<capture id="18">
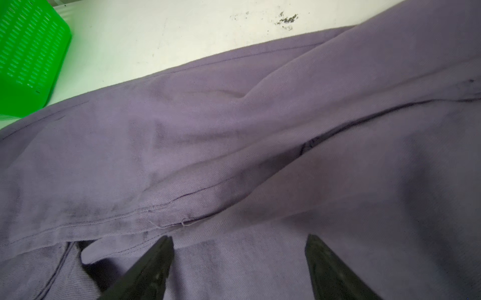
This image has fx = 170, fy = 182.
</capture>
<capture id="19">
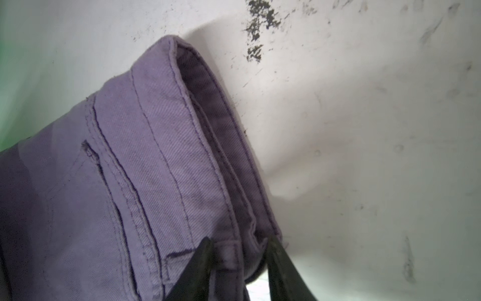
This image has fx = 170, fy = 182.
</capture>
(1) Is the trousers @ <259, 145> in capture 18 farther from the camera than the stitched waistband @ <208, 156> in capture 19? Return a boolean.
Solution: True
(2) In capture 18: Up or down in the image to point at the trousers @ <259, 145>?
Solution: Up
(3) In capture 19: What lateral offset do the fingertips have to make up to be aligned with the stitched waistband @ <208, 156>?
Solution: Left 0.7 inches
